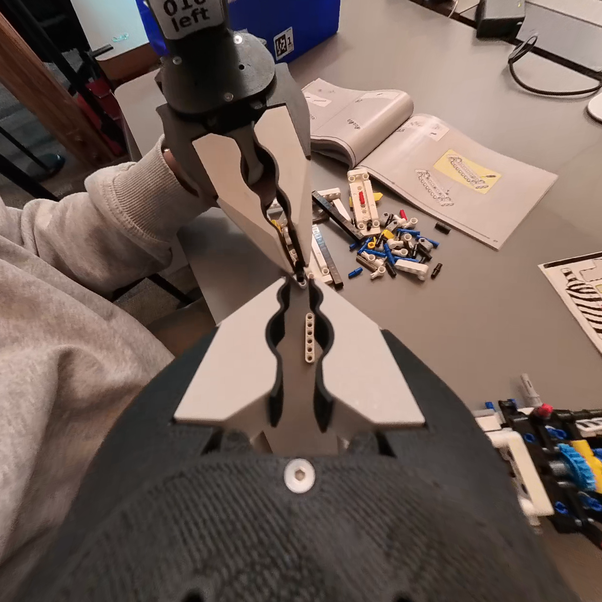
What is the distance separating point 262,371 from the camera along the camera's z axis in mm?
77

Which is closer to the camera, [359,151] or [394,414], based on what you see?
[394,414]

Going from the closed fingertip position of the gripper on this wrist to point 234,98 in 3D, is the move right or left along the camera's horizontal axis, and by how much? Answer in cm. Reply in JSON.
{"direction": "left", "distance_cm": 4.1}

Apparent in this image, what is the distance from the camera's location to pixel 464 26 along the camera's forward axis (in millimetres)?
428

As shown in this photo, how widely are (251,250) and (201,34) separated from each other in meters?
0.175

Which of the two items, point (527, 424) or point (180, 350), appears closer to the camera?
point (527, 424)

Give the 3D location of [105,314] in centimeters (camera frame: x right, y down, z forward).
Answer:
(-21.8, 1.5, 28.2)

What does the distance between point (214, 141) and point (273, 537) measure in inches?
7.25

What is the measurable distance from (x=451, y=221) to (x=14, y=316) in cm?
40.5

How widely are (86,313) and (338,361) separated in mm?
240

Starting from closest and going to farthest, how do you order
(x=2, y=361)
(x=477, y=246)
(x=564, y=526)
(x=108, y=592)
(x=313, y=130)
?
1. (x=108, y=592)
2. (x=564, y=526)
3. (x=2, y=361)
4. (x=477, y=246)
5. (x=313, y=130)

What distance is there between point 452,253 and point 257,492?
28.4cm

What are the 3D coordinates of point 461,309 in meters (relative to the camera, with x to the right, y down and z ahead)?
(0.150, 0.008, 0.237)

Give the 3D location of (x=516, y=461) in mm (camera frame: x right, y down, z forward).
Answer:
(121, 90, 142)

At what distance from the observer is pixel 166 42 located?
0.527 feet

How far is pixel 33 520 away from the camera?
15.2 centimetres

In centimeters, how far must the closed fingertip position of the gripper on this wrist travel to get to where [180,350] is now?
26.9

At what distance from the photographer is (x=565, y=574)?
0.525 ft

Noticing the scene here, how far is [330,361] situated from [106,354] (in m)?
0.219

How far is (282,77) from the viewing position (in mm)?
163

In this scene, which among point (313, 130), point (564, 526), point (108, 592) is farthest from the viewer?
point (313, 130)

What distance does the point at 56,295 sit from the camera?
0.211 metres

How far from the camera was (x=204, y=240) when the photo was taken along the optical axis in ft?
1.020

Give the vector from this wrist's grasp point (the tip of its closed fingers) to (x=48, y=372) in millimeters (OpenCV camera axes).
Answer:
(-172, 63, 19)

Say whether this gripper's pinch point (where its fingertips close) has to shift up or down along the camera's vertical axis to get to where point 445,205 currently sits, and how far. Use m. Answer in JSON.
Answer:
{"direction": "up", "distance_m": 0.093}

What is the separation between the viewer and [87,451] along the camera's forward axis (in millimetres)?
187
